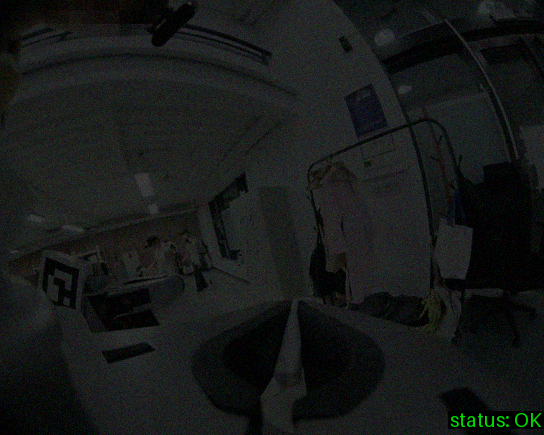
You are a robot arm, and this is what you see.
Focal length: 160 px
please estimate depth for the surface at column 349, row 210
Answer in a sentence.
The distance between the camera and the surface at column 349, row 210 comes out to 1.035 metres.

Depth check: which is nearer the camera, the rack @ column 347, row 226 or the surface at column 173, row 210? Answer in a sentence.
Measured from the camera, the closer of the rack @ column 347, row 226 and the surface at column 173, row 210 is the rack @ column 347, row 226.

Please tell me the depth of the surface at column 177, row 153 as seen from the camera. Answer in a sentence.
From the lens, the surface at column 177, row 153 is about 2.557 metres away.

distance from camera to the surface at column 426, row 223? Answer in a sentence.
The surface at column 426, row 223 appears at a camera distance of 0.924 metres.

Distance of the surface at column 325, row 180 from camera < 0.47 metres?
No.

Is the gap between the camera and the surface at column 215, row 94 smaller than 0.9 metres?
No.

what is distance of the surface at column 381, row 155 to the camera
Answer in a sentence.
The depth of the surface at column 381, row 155 is 1.112 metres.

